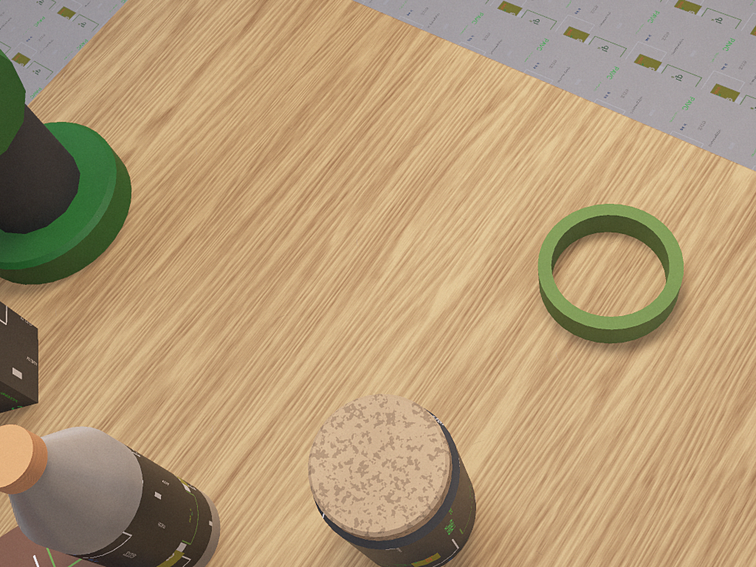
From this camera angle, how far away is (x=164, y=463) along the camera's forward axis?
1.969ft

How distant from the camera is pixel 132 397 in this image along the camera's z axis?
2.060 ft

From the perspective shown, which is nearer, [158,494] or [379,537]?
[379,537]

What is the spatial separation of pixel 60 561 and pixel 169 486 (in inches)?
4.15

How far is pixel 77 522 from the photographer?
43.2 centimetres

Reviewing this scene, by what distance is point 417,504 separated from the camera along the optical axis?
0.436m

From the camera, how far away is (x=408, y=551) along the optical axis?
46.1 centimetres

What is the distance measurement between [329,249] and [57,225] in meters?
0.212

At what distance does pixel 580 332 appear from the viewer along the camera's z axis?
22.58 inches

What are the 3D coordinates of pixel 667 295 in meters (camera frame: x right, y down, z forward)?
(0.186, 0.008, 0.557)

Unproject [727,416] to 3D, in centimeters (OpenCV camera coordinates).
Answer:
(21.8, 8.3, 54.0)

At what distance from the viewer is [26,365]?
2.095ft

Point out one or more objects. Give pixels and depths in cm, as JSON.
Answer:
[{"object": "jar", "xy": [392, 482], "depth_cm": 44.4}]

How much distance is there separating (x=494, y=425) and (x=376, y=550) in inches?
5.68

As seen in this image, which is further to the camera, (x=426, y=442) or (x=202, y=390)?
(x=202, y=390)

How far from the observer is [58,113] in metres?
0.768

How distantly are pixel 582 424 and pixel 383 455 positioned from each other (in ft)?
0.544

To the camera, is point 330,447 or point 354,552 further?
point 354,552
